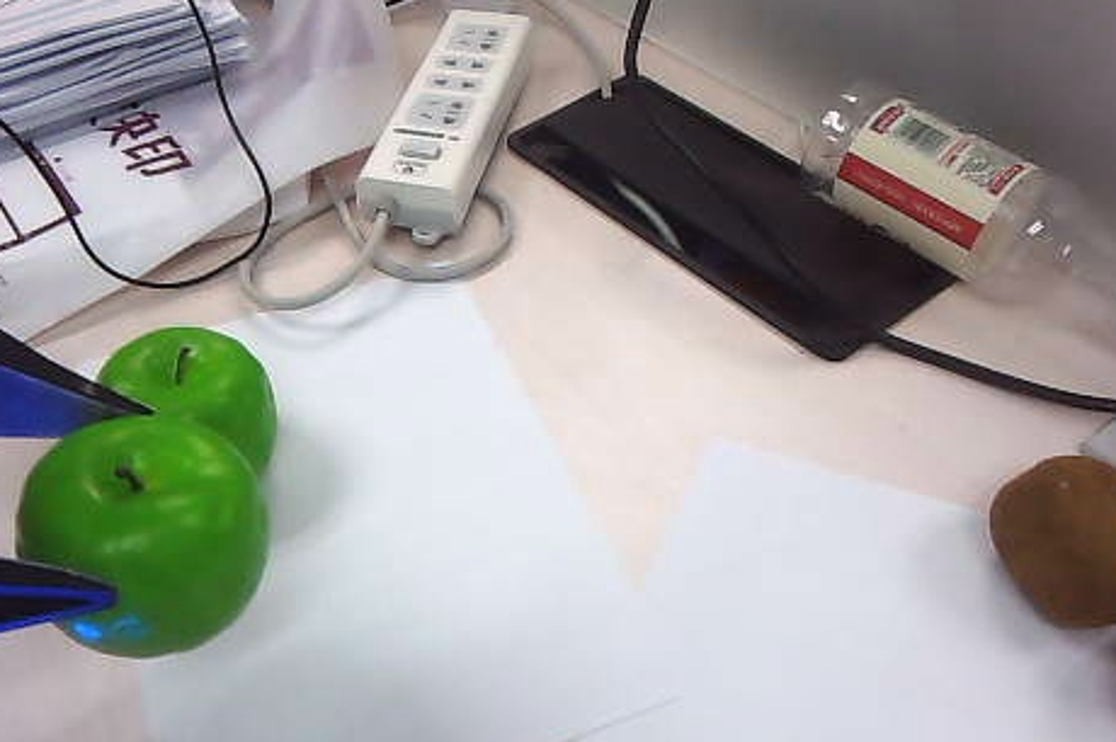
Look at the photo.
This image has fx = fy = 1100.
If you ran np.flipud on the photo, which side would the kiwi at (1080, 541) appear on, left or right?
right
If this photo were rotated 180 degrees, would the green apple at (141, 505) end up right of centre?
yes
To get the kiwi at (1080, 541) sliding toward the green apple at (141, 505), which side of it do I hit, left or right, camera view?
right
